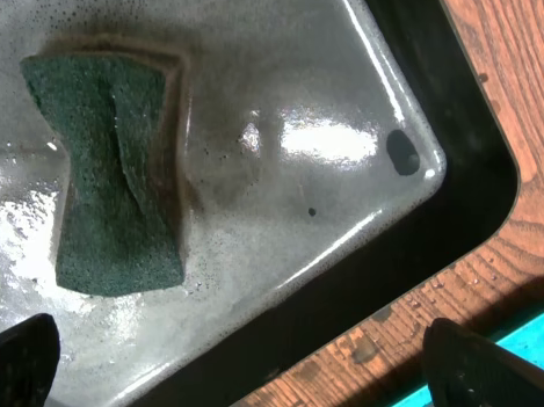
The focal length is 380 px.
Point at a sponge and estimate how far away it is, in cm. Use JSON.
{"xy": [96, 91], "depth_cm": 12.2}
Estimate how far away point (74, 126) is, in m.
0.125
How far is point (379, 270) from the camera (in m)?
0.168
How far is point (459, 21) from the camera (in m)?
0.157
